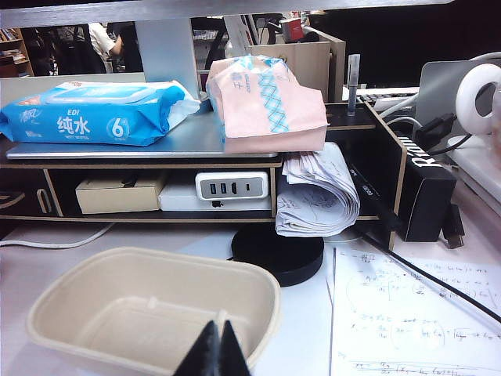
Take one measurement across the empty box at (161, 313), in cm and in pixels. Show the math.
Actual span ≈ 18.6 cm
Opposite edges: (41, 296), (276, 330)
Apparent span = √((276 - 41)² + (330 - 296)²) = 237 px
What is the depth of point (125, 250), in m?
0.333
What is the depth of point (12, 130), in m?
0.403
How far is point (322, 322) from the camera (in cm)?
31.0
